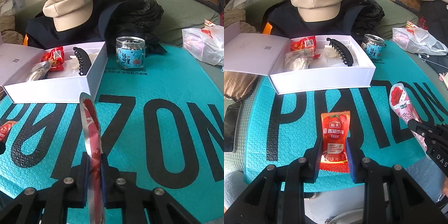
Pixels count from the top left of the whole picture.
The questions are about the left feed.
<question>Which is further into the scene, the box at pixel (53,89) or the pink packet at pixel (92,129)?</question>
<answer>The box.</answer>
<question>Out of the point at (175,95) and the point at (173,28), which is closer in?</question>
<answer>The point at (175,95).</answer>
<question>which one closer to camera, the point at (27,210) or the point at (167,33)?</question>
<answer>The point at (27,210).</answer>
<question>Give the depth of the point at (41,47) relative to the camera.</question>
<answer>About 13.8in.</answer>
